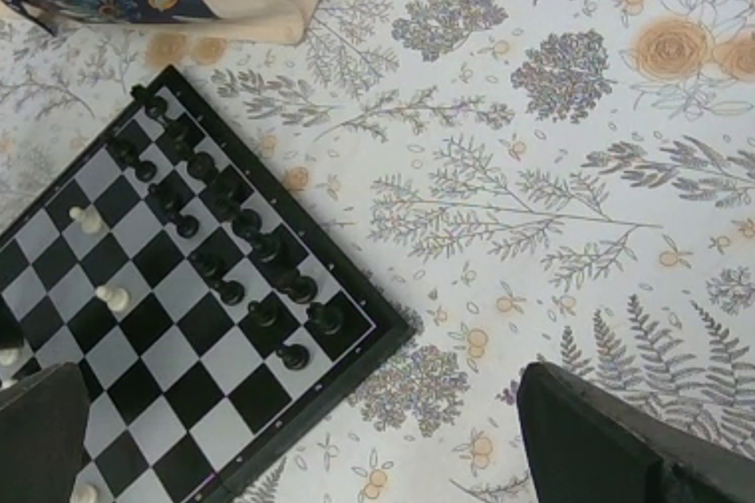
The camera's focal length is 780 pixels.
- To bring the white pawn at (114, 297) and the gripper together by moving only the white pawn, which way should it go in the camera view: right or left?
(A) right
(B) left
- (A) right
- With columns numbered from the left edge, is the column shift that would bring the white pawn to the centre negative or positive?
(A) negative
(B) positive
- (B) positive
